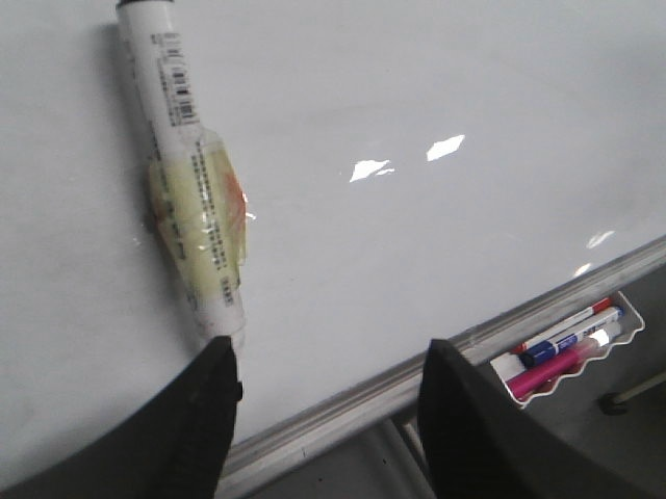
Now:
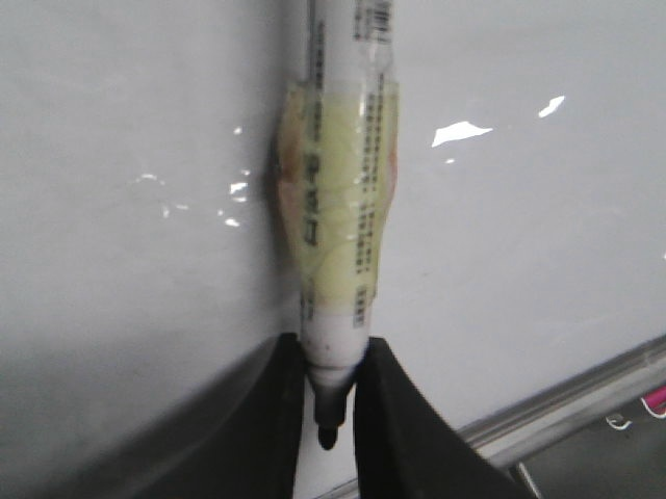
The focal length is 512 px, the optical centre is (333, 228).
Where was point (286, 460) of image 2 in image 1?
on the gripper
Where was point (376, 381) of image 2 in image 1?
on the gripper
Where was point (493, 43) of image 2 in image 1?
[326, 115]
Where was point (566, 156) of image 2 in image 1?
[389, 192]
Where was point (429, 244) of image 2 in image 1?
[289, 258]
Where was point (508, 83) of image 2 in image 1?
[340, 142]
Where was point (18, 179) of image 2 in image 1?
out of view
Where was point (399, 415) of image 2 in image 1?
on the gripper
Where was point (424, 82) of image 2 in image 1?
[277, 143]
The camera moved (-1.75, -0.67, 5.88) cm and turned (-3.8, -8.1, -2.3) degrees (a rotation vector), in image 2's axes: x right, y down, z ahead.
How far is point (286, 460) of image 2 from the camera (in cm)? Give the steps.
Match in image 1: it moves with the camera, so can't triangulate
Depth ≈ 6.8 cm
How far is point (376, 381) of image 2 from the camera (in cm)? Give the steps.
Match in image 1: it moves with the camera, so can't triangulate
Depth ≈ 9.3 cm
